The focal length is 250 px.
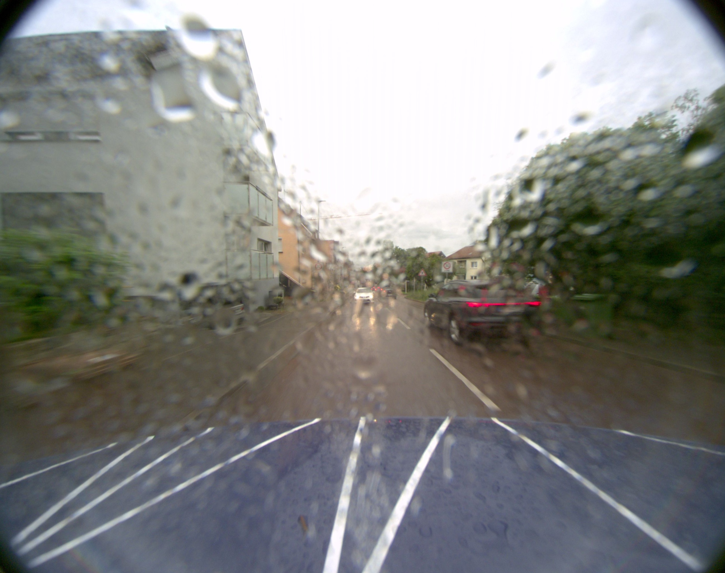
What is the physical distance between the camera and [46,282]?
10.7 ft

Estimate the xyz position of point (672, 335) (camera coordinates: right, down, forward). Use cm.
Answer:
(946, 142, 779)

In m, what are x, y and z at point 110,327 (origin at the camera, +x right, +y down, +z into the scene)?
(-4.14, 0.62, 4.16)

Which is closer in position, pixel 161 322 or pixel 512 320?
pixel 512 320

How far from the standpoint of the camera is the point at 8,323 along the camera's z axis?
3.11 metres

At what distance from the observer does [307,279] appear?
26903 millimetres

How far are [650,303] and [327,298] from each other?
22.5 m

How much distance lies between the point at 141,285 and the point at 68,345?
15.4 ft

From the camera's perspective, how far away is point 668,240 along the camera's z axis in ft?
20.9

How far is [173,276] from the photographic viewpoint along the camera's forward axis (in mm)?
7827

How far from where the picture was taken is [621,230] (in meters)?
6.33

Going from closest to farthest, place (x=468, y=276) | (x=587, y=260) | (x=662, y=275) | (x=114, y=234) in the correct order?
(x=114, y=234), (x=587, y=260), (x=662, y=275), (x=468, y=276)

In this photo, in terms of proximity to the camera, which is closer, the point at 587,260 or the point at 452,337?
the point at 452,337

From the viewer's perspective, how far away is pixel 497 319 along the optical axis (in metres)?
4.76

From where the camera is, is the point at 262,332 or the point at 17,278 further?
the point at 262,332

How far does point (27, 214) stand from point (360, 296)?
57.6 ft

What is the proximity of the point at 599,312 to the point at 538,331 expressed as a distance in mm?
2588

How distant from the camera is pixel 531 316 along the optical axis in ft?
15.3

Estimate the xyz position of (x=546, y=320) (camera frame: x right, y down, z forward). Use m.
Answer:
(3.35, 0.57, 4.68)

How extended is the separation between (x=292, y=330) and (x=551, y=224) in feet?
29.2

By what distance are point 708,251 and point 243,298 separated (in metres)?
15.7

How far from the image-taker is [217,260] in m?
10.2

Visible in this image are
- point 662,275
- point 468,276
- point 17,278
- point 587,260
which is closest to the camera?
point 17,278
